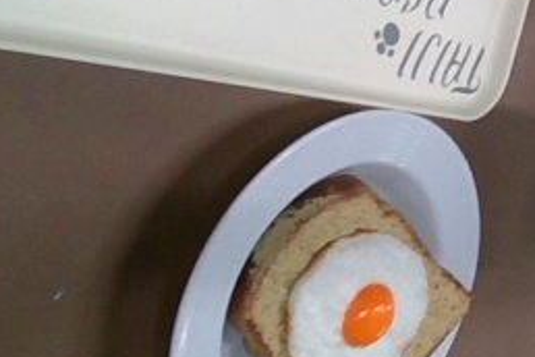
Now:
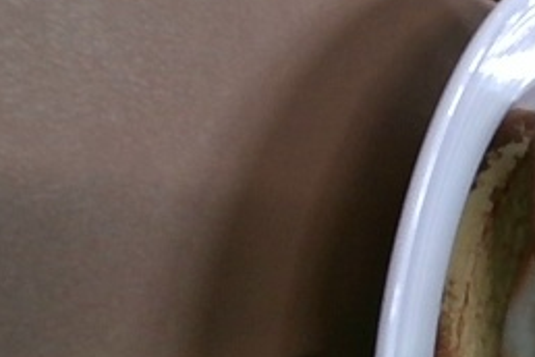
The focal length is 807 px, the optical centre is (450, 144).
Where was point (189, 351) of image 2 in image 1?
[116, 268]
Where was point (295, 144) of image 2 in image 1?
[189, 185]
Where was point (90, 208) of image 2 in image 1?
[79, 208]
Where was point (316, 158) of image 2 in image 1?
[201, 192]
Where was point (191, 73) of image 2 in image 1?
[135, 156]
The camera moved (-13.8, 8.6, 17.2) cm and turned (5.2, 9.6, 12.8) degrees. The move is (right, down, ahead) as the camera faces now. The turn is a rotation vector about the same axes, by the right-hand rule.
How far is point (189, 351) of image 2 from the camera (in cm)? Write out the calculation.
In image 1: (116, 268)
Lens distortion: small
Corrected for the turn = (116, 268) rotated by (-5.2, -9.6, -12.8) degrees = (-15, 454)
Shift in x = -15 − 189 = -204 px
Pixels from centre = -15 − 450 = -465 px
Depth = (focal length × move right − pixels from centre × move ahead) ÷ shift = (807 × (-13.8) − (-465) × 17.2) ÷ (-204) = (-11136.6 − (-7998)) ÷ (-204) = -3138.6 ÷ (-204) = 15.4 cm
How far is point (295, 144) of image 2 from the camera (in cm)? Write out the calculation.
In image 1: (189, 185)
Lens distortion: small
Corrected for the turn = (189, 185) rotated by (-5.2, -9.6, -12.8) degrees = (52, 342)
Shift in x = 52 − 295 = -243 px
Pixels from centre = 52 − 450 = -398 px
Depth = (focal length × move right − pixels from centre × move ahead) ÷ shift = (807 × (-13.8) − (-398) × 17.2) ÷ (-243) = (-11136.6 − (-6845.6)) ÷ (-243) = -4291 ÷ (-243) = 17.7 cm
